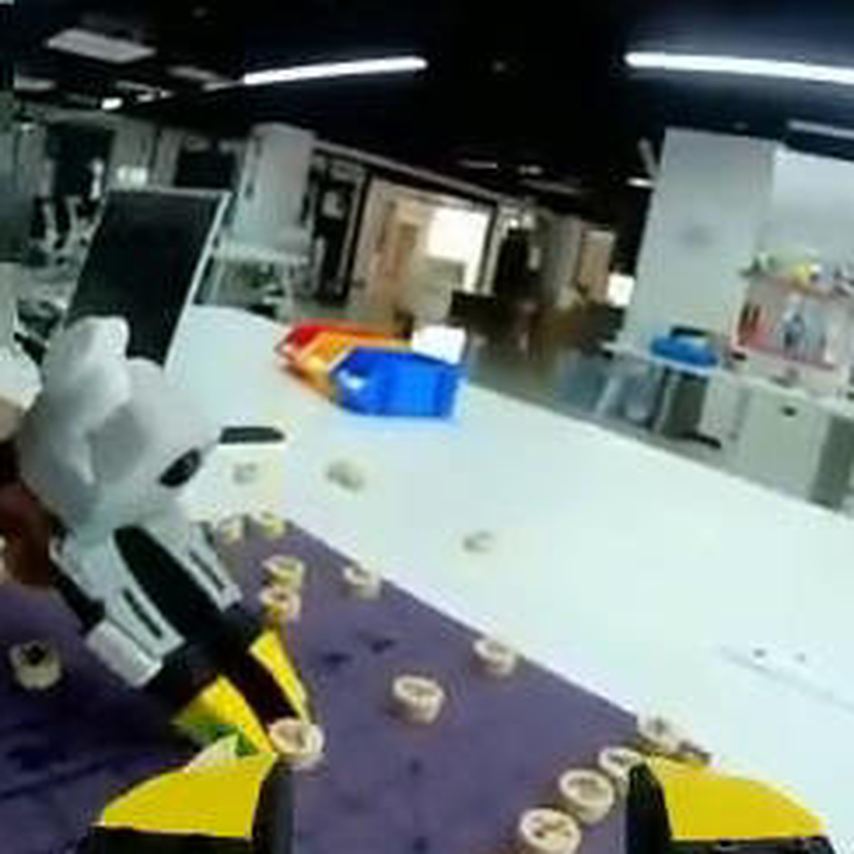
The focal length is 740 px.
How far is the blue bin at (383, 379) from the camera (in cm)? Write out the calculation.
Actual size ≈ 17.7 cm
Edge pixels: (333, 378), (456, 385)
Size in pixels = √((456 - 333)² + (385 - 378)²) = 123 px
Depth = focal length · actual size / size in pixels = 740 · 17.7 / 123 = 106.5 cm
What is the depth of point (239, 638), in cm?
32.0
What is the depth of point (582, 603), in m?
0.555
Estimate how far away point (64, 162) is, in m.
4.936
